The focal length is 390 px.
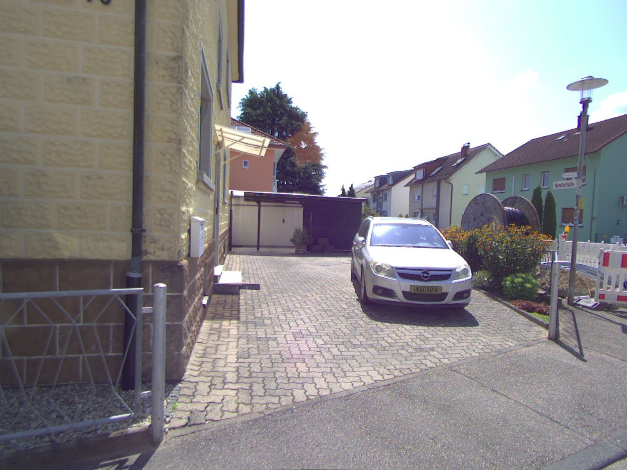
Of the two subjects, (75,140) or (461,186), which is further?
(461,186)

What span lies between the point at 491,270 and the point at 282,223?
12.2 m

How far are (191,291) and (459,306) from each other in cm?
436

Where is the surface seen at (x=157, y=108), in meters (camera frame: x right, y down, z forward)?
(-1.26, -0.98, 3.14)

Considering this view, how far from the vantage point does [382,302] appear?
6.39m

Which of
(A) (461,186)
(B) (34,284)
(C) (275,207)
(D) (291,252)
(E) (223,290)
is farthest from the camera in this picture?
(A) (461,186)

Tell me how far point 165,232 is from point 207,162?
3358mm

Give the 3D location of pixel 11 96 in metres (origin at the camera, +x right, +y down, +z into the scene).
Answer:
(-2.26, -1.00, 2.93)

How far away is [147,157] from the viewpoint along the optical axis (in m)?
3.13

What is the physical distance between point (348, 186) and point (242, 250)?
58.9 meters

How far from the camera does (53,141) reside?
3011 mm

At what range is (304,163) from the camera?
165 feet

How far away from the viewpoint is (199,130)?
595cm

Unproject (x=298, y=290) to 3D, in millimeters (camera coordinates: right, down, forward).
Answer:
(-278, 1006, 7259)

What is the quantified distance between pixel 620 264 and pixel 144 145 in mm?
8429

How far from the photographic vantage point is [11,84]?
9.65 feet

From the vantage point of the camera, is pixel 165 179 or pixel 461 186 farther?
pixel 461 186

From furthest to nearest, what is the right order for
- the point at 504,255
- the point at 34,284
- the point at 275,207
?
the point at 275,207 → the point at 504,255 → the point at 34,284

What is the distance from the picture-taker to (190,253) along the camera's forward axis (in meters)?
3.69

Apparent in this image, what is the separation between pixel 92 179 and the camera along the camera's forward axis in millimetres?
3062

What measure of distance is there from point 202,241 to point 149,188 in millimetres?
2429

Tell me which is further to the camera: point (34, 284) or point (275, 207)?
point (275, 207)

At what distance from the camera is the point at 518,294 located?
7291 mm
